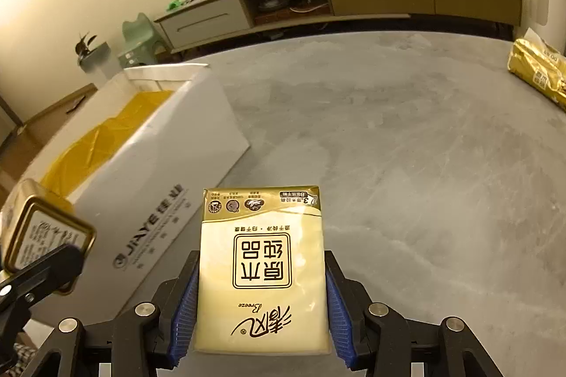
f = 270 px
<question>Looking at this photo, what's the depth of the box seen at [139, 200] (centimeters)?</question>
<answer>23.0cm</answer>
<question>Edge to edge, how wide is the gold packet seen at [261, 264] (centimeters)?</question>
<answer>5.0cm</answer>
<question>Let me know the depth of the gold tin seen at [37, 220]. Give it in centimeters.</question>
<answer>9.9cm</answer>
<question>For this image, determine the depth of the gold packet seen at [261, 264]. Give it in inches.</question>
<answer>4.0in</answer>
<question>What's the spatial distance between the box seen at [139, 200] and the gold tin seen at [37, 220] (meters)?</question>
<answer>0.131m</answer>
